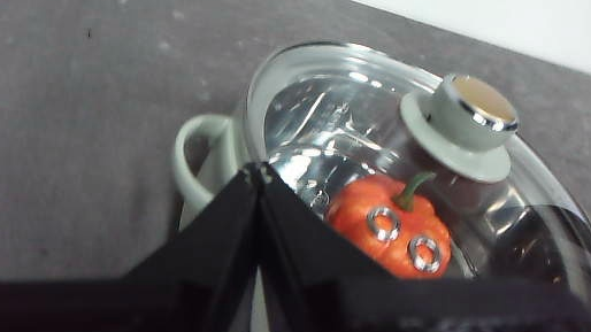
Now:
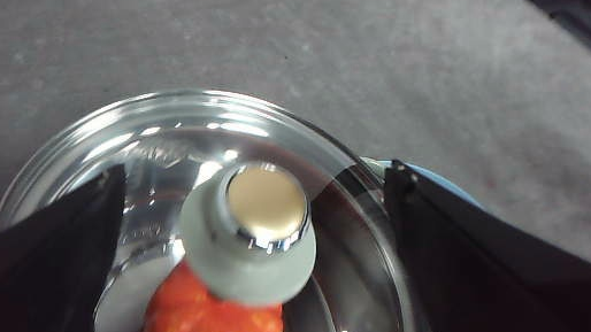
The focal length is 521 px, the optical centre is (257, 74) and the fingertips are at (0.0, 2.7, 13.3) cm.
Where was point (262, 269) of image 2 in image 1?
[466, 153]
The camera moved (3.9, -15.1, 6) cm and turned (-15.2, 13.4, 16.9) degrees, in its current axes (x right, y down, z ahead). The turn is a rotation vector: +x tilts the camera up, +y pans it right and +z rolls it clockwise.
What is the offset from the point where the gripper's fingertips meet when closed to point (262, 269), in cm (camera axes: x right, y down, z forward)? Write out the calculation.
Same point in image 1: (466, 153)
Lens distortion: small
With the camera's turn undone = (466, 153) rotated by (15.2, -13.4, -16.9) degrees = (330, -29)
Shift in y = -29 − 269 = -298 px
Pixels from centre = -29 − 74 = -103 px
Depth = (focal length × move down − pixels from centre × move ahead) ÷ shift = (521 × (-15.1) − (-103) × 6) ÷ (-298) = (-7867.1 − (-618)) ÷ (-298) = -7249.1 ÷ (-298) = 24.3 cm
Right of the camera = (x − centre x) × depth ÷ focal length = (262 − 257) × 24.3 ÷ 521 = 0.2 cm
Down from the camera = (y − centre y) × depth ÷ focal length = (269 − 74) × 24.3 ÷ 521 = 9.1 cm
Offset = (right, down, depth) − fingertips = (0.2, 9.1, 24.3) − (0.0, 2.7, 13.3) = (0.2, 6.4, 11.0) cm
Between the fingers? no
